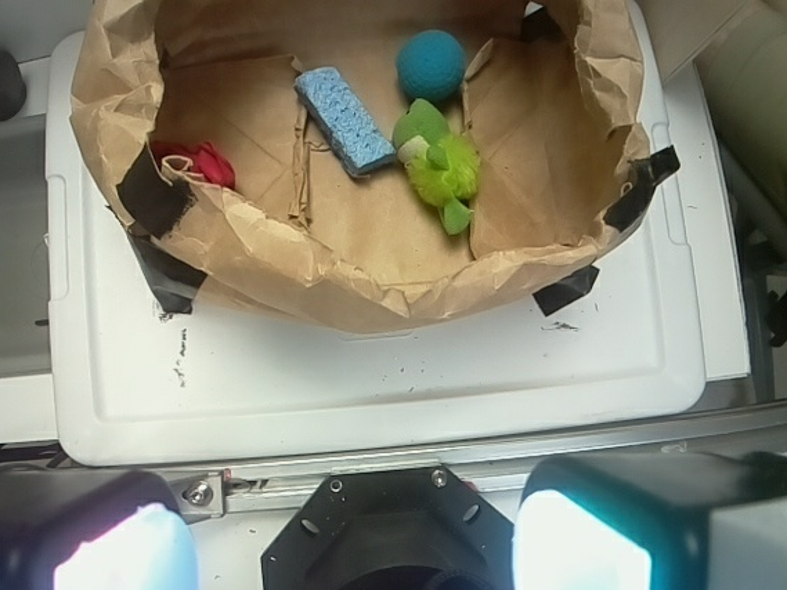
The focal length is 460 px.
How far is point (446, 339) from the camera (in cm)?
27.9
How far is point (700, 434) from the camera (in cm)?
27.5
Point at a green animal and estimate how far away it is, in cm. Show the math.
Location: (441, 159)
Endpoints: (403, 116), (468, 200)
Size in the image = sqrt((468 - 403)**2 + (200 - 116)**2) = 106 px
Physical size ~ 6.1 cm
Distance from the camera = focal length * physical size / size in the image = 460 * 6.1 / 106 = 26.5 cm
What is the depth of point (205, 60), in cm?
28.7
